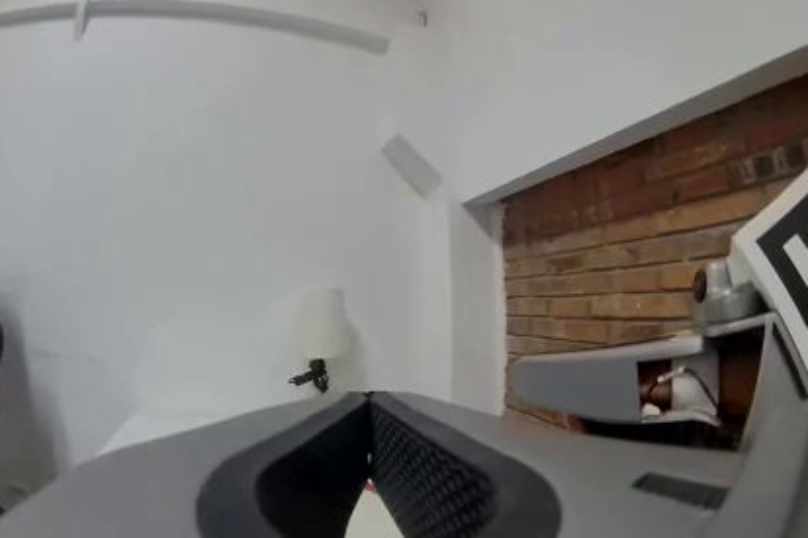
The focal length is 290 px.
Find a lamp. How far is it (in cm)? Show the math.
Pixel: (323, 333)
Edge pixels: (293, 338), (350, 342)
Apparent span = sqrt((350 - 293)**2 + (342 - 338)**2) = 57 px
True span ~ 15.0 cm
Distance from the camera = focal length * true span / apparent span = 290 * 15.0 / 57 = 76.3 cm
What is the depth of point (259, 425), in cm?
7.4
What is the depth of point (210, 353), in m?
0.770
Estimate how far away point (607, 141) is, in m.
0.519
